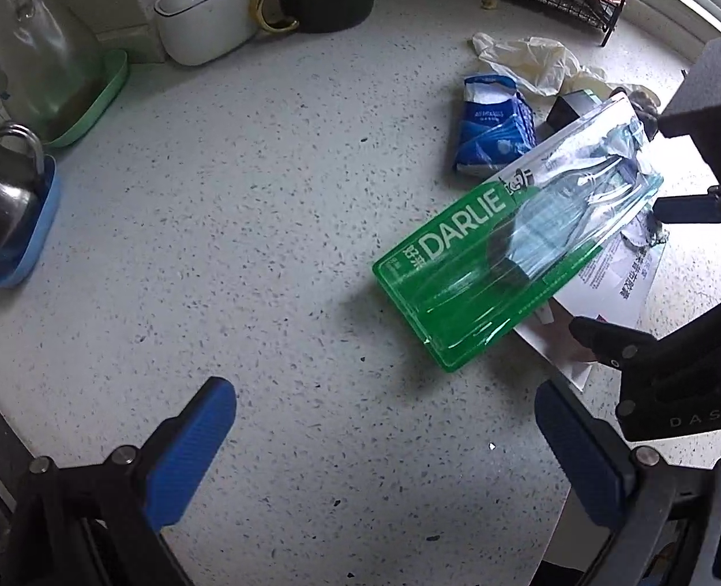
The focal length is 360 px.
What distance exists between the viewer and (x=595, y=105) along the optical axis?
7.33 inches

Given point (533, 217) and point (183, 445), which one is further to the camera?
point (533, 217)

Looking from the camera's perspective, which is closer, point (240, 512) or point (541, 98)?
point (240, 512)

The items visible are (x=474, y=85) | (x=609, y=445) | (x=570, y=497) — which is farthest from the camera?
(x=474, y=85)

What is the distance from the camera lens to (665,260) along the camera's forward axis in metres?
0.18

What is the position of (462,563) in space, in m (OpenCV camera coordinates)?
(0.052, 0.147, 0.143)

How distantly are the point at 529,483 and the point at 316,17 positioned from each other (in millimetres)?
367

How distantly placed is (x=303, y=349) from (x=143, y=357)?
0.331ft

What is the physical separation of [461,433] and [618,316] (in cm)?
10.4

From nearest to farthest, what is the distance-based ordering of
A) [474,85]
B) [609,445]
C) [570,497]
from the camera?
[609,445]
[570,497]
[474,85]

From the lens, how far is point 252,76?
9.32 inches

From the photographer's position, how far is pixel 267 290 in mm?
188

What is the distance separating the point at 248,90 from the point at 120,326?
194 millimetres

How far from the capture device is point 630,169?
0.528 ft

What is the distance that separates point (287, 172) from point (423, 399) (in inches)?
6.09

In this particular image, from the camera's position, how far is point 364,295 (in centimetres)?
18.6

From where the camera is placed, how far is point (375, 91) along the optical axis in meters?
0.23

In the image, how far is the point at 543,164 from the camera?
0.562 feet

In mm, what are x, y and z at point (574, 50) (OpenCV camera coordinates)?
(215, -246, 245)

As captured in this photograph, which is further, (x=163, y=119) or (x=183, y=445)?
(x=163, y=119)

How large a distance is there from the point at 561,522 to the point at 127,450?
208mm

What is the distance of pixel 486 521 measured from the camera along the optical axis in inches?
5.88

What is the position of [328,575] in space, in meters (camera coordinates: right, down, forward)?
(-0.020, 0.153, 0.144)
